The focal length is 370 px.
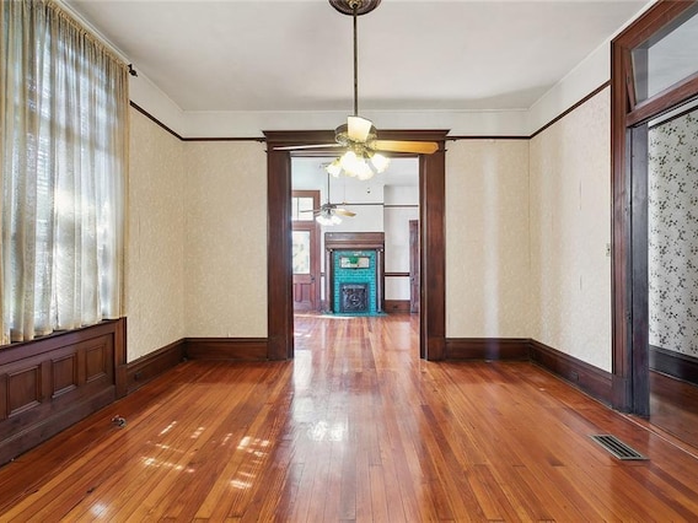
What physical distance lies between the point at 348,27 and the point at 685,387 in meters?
4.66

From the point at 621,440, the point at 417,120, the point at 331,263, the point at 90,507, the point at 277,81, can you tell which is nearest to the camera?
the point at 90,507

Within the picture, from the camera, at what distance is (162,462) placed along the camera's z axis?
7.64ft

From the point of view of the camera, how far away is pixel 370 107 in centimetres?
462

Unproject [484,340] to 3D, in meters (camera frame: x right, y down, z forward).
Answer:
(1.75, 1.02, 4.70)

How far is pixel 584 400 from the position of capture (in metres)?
3.29

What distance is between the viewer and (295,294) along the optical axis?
966 cm

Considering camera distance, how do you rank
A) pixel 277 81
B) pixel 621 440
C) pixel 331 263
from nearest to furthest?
pixel 621 440, pixel 277 81, pixel 331 263

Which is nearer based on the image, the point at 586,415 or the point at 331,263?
the point at 586,415

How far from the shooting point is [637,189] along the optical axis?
9.69 ft

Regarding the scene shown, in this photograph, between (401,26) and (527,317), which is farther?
(527,317)

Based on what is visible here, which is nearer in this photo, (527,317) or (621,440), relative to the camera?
(621,440)

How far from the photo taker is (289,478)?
83.8 inches

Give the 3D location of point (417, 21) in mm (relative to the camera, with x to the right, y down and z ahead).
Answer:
(544, -1909, 2911)

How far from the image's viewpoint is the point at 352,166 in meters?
2.69

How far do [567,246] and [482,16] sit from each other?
240cm

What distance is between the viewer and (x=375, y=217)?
934cm

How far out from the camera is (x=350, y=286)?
30.7 ft

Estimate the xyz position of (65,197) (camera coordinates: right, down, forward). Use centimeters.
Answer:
(-208, -48, 274)

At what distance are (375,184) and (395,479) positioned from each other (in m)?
7.81

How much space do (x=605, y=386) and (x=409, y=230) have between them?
21.8 ft

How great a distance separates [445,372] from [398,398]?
1040mm

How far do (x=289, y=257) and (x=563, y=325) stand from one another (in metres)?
3.34
